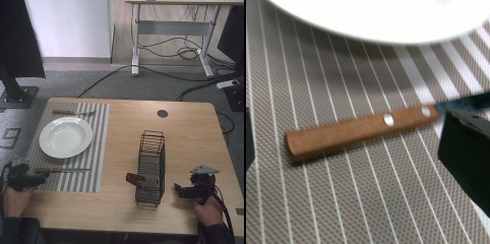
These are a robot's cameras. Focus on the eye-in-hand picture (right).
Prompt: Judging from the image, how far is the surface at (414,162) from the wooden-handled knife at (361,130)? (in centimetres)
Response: 3.8 centimetres

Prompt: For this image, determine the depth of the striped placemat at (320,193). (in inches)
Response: Maybe 4.5 inches.

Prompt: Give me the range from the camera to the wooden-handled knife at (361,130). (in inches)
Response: It's about 5.1 inches away.

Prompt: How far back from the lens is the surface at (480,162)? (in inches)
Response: It's roughly 3.3 inches from the lens.

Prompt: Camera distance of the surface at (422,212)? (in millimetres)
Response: Maybe 125 millimetres.

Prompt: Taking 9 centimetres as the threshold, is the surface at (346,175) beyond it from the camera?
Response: Yes.

